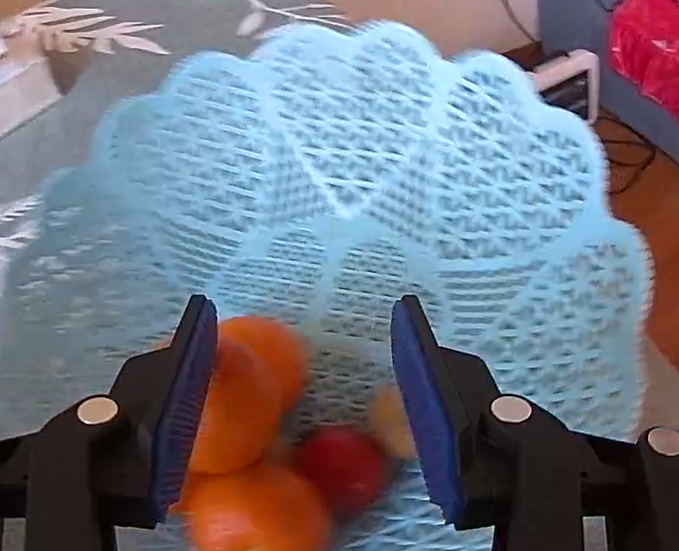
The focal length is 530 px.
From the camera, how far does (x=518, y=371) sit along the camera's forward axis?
16.5cm

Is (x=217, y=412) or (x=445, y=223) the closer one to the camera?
(x=217, y=412)

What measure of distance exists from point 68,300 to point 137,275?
0.106 ft

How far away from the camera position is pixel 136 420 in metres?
0.081

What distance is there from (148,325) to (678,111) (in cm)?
127.4

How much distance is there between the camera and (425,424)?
9.3cm

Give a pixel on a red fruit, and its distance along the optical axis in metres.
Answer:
(345,461), 0.152 metres

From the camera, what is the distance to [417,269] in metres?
0.212

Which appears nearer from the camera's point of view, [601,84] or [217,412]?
[217,412]

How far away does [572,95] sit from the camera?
1190 mm

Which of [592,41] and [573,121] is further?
[592,41]

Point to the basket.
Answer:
(349,95)

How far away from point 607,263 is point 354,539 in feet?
0.364

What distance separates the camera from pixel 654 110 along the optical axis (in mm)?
1132

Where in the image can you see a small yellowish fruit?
(391, 410)

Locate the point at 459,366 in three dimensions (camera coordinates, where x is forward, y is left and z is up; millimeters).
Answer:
(98, -23, -18)

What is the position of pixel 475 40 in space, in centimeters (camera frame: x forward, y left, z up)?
(141.7, -41.3, 67.7)

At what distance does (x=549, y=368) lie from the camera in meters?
0.153

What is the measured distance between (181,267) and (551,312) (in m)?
0.151

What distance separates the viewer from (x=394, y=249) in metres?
0.218
